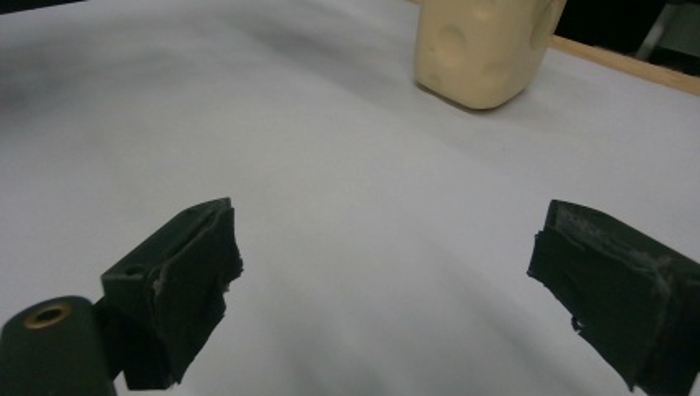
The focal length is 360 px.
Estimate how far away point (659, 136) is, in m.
0.27
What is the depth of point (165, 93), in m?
0.30
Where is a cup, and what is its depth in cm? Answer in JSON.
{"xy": [482, 50], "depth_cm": 24.4}
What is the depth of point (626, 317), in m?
0.07
